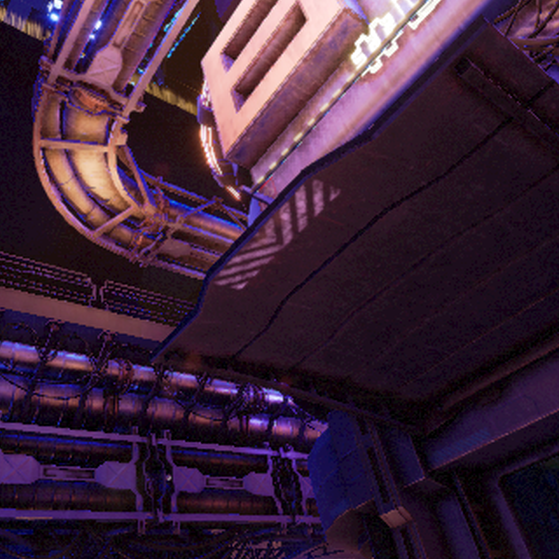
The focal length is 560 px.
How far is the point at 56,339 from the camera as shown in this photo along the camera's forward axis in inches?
591

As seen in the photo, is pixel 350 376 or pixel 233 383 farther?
pixel 233 383

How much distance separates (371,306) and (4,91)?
6733cm

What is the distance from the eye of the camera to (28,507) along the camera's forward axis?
13.4 m

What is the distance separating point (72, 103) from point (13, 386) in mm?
8277

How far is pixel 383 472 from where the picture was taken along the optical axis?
790cm

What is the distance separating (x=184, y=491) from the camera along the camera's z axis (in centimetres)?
1587

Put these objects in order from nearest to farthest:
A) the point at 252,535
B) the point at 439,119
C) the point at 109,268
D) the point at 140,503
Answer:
the point at 439,119 < the point at 140,503 < the point at 252,535 < the point at 109,268

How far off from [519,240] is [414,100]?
2.28 meters

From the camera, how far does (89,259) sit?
69.5m

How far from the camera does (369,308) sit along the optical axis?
229 inches

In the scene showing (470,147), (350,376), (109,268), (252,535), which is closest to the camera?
(470,147)

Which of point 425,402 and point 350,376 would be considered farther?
point 425,402

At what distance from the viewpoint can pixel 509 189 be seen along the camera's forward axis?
4806 millimetres

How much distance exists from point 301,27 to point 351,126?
266 centimetres

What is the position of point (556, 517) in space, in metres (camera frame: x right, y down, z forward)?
(3.35, 2.92, 7.10)

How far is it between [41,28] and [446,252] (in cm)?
8377

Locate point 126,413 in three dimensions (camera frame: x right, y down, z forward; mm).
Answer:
(-4666, 4042, 16457)

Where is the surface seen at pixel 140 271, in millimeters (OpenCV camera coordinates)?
(-18932, -1035, 73911)

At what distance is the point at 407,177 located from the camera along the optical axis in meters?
4.37

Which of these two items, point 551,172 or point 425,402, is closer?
point 551,172

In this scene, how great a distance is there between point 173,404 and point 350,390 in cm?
1171

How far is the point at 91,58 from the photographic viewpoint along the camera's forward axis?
1521 cm
